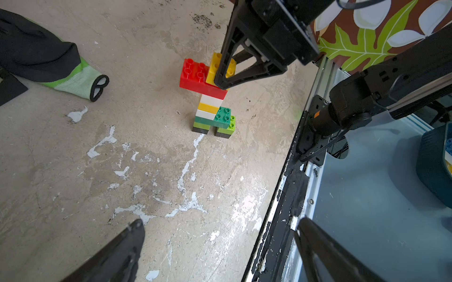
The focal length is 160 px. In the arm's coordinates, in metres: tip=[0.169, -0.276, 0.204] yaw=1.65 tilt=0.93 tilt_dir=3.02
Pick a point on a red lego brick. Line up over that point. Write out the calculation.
Red lego brick: pixel (195, 72)
Going straight down, the gripper lands at: (192, 220)
Error right in the image ≈ -0.024 m
Error up in the image ≈ 0.164 m
Image right, in the arm's axes = (cos(yaw), sin(yaw)) = (cos(1.65), sin(1.65)) = (-0.079, 0.997)
Image up, in the arm's axes = (-sin(yaw), cos(yaw)) = (-0.997, -0.079)
Move = error right × image right + error up × image up = -0.024 × (-0.079, 0.997) + 0.164 × (-0.997, -0.079) = (-0.162, -0.037) m
Target = tip + move = (0.169, -0.276) + (-0.162, -0.037) = (0.007, -0.313) m
Distance to move = √((-0.162)² + (-0.037)²) = 0.166 m
Lined up already (within 0.02 m)? 0.166 ≥ 0.02, so no
